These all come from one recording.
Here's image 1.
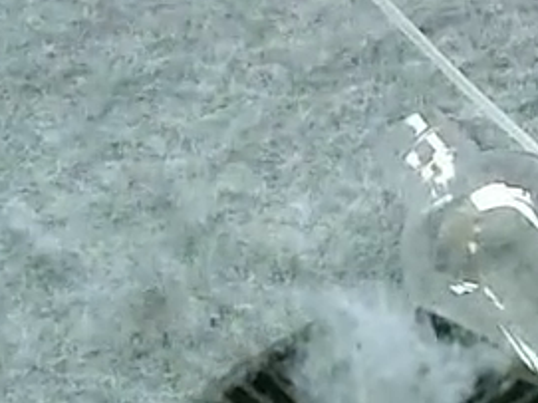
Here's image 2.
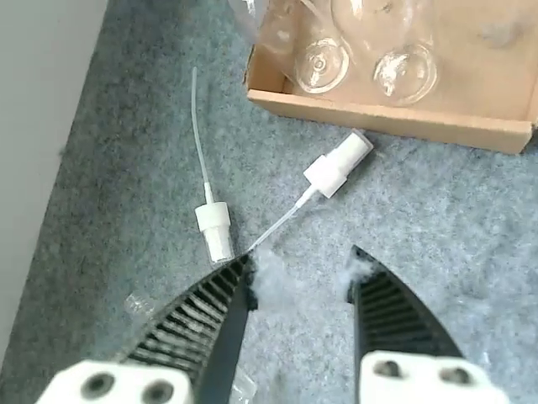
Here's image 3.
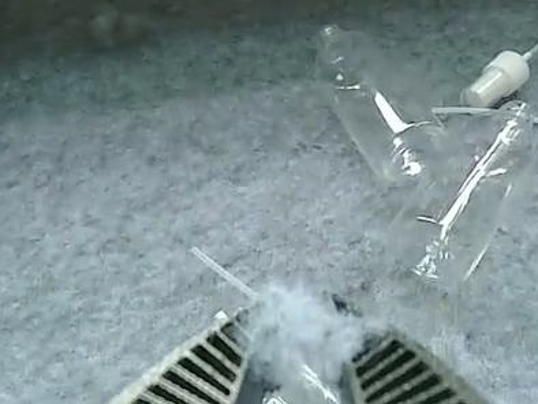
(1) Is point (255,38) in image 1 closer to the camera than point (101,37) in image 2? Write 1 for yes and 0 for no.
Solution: 1
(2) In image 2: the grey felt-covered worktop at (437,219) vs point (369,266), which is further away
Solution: The grey felt-covered worktop at (437,219)
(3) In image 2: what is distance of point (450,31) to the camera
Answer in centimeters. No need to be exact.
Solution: 23 cm
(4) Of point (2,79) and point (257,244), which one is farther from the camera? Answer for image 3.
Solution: Point (2,79)
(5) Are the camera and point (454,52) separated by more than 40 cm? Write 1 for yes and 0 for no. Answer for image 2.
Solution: 0
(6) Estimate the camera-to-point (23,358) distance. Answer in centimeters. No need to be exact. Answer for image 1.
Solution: 21 cm
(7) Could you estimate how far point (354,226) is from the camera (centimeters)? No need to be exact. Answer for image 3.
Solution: 31 cm
